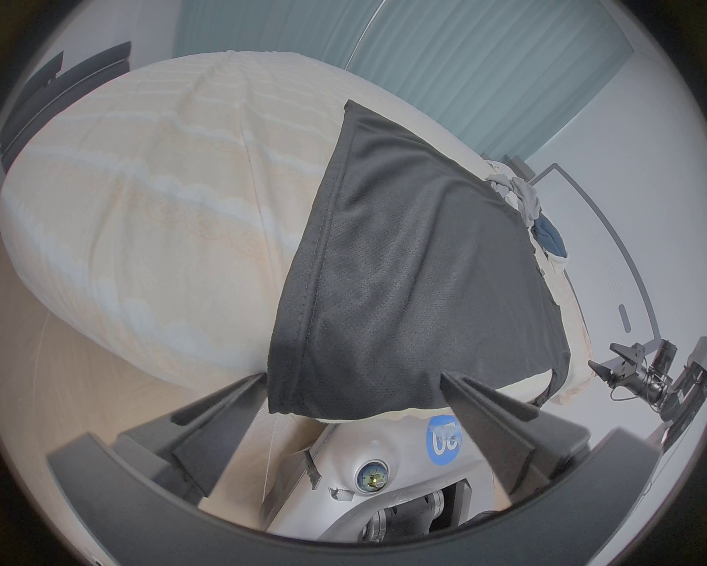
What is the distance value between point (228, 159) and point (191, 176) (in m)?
0.03

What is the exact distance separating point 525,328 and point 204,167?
36.7 centimetres

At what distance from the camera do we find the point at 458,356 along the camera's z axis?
0.396 ft

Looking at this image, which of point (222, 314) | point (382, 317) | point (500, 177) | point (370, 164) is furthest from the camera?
point (500, 177)

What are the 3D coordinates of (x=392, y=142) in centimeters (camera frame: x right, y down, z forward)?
(6.0, -20.7, 24.1)

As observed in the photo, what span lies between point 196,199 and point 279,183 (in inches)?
2.21

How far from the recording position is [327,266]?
105mm

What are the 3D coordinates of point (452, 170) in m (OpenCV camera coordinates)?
(0.203, -0.229, 0.328)

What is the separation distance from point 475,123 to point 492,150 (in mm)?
361

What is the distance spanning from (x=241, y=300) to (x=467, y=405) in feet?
0.37

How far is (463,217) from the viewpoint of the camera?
228 mm

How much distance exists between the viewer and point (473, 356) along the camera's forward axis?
0.13 m

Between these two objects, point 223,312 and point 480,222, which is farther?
point 480,222

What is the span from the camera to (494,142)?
3.928 feet

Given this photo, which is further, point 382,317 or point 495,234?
point 495,234

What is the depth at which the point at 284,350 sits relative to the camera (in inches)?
3.13

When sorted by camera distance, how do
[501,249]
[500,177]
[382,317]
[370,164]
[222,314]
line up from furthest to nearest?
[500,177]
[501,249]
[370,164]
[382,317]
[222,314]

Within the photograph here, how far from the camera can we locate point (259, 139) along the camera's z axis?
13.3cm

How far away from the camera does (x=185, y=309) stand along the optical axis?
6.9 centimetres

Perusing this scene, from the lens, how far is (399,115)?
432 millimetres

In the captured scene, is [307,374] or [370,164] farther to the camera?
[370,164]

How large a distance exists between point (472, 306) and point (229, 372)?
179 millimetres

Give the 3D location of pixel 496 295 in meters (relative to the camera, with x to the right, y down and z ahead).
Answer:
(0.161, 0.014, 0.182)
